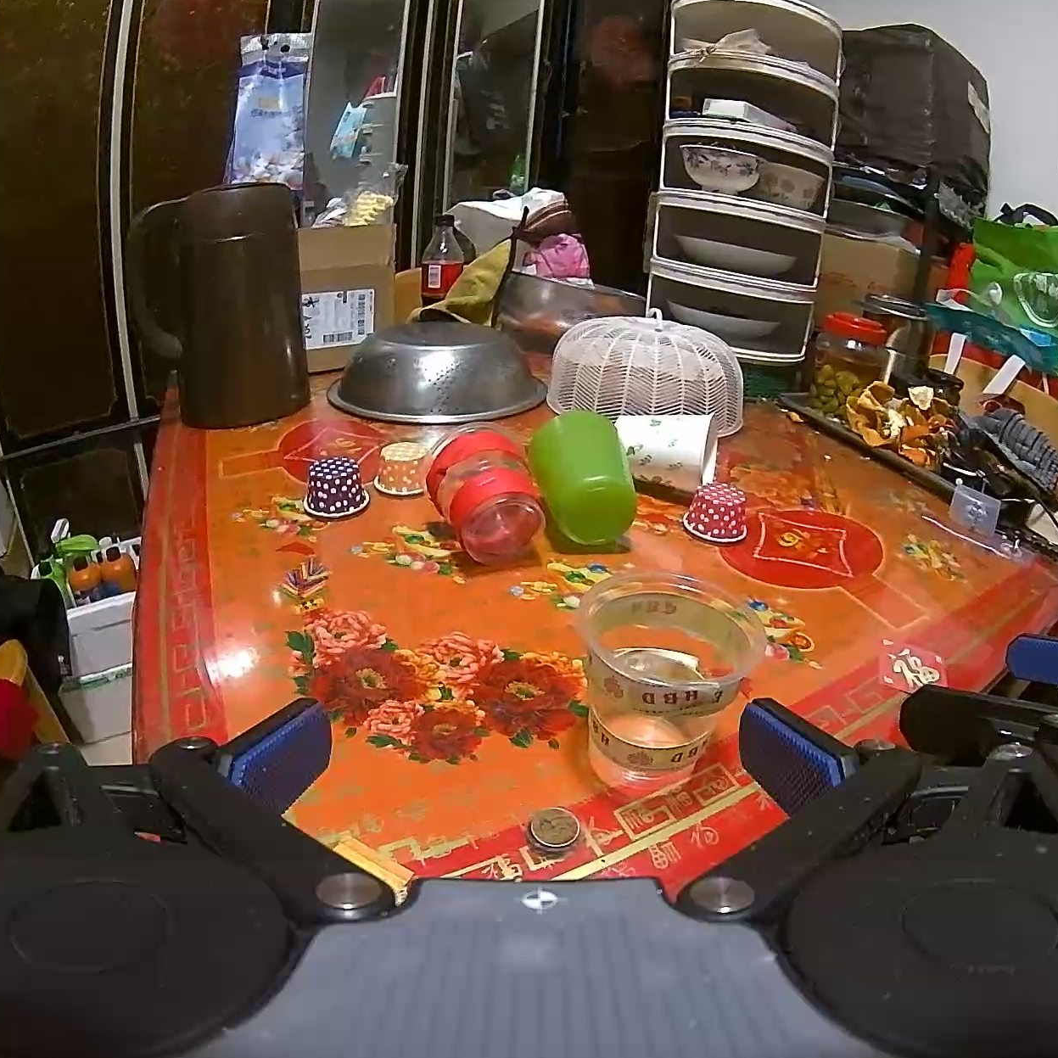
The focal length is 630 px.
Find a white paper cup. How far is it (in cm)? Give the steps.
Position in the image: (668, 450)
Edge pixels: (666, 415), (666, 488)
Apparent span = 488 − 415 = 73 px
Real span ≈ 5.9 cm
Distance = focal length × real span / apparent span = 630 × 5.9 / 73 = 50.9 cm
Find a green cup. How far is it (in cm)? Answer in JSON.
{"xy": [584, 478], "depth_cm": 41.2}
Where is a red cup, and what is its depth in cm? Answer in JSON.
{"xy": [485, 494], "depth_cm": 38.3}
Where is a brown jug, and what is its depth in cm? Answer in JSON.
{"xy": [237, 305], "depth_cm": 56.3}
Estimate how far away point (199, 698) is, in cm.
29.1
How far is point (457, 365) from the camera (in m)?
0.657
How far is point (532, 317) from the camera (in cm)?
88.2
